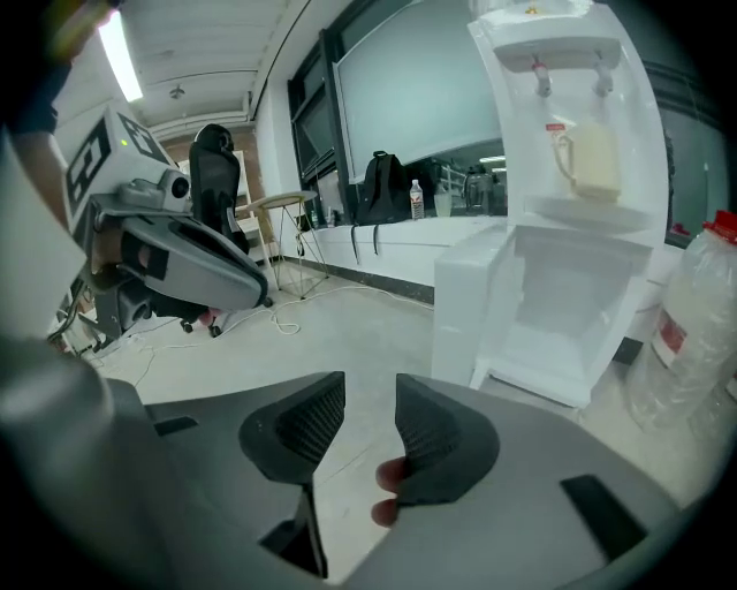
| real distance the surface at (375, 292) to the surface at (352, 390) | 26.3in |
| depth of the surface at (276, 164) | 70.7in |
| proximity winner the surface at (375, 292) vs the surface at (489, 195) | the surface at (489, 195) |
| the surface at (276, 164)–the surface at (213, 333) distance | 84.0in |
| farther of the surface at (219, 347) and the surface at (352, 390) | the surface at (219, 347) |
